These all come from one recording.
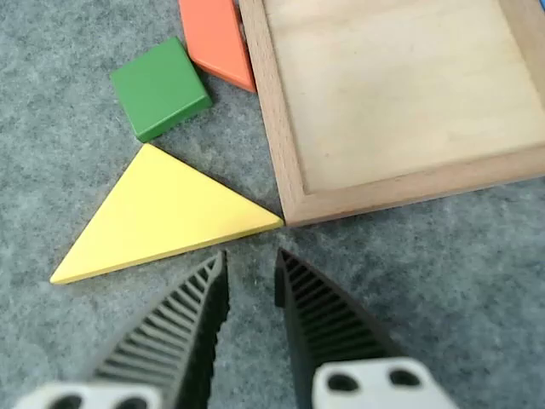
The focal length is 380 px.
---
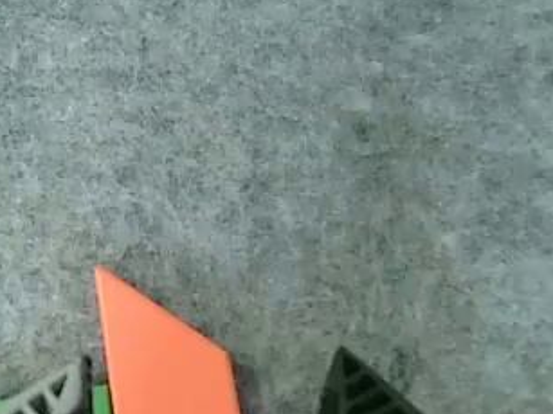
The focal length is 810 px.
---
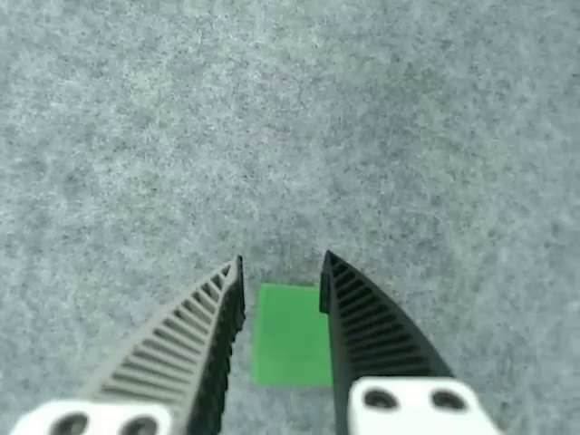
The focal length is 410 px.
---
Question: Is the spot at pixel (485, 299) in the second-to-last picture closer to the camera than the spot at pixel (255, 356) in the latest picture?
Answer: no

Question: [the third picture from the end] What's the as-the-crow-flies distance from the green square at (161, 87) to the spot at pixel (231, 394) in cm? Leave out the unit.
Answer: 12.4

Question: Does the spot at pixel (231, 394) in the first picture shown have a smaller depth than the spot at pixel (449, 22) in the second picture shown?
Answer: yes

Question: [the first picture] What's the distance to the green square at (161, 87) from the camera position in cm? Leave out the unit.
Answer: 16.2

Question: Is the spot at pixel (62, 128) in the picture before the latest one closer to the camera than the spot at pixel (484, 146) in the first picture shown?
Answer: no

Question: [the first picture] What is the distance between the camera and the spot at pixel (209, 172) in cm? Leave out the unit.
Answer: 16.0

